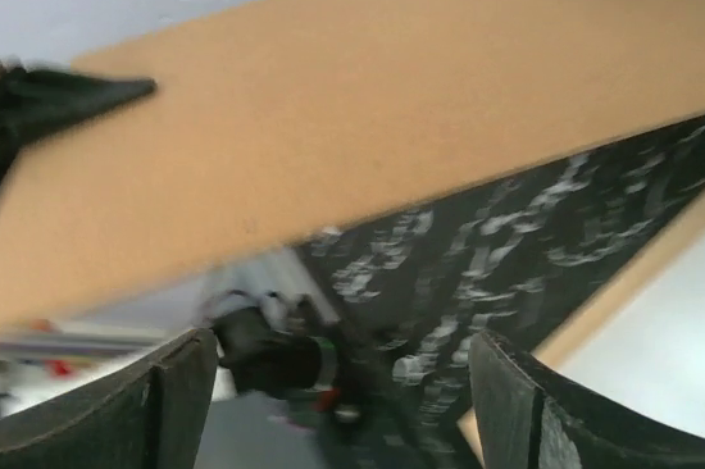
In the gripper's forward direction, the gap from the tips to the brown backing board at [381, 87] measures 141 mm.
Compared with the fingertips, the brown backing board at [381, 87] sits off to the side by 15 mm right.
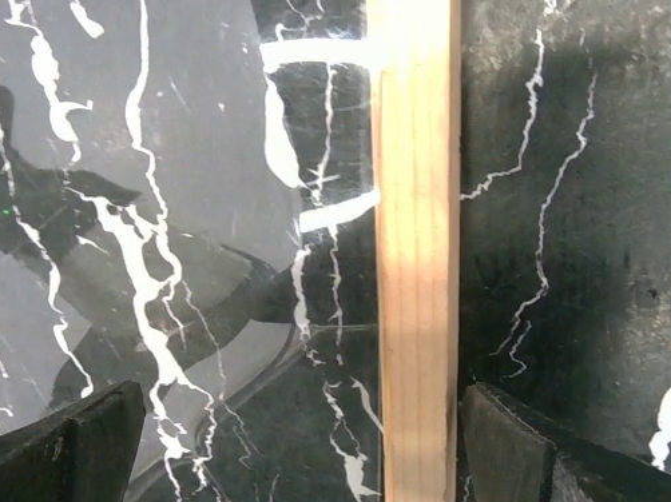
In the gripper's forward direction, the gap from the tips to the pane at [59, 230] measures 59 mm.
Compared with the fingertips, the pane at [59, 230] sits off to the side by 77 mm left.
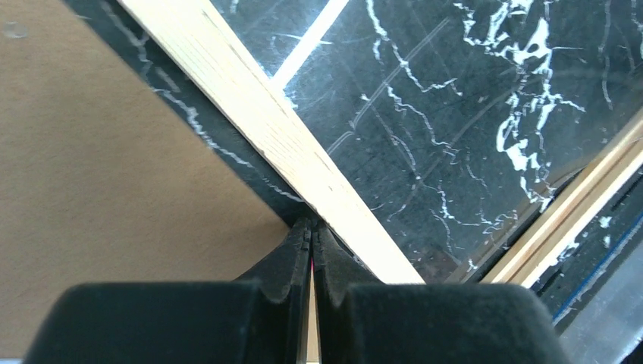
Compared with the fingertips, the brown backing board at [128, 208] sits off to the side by 62 mm left.
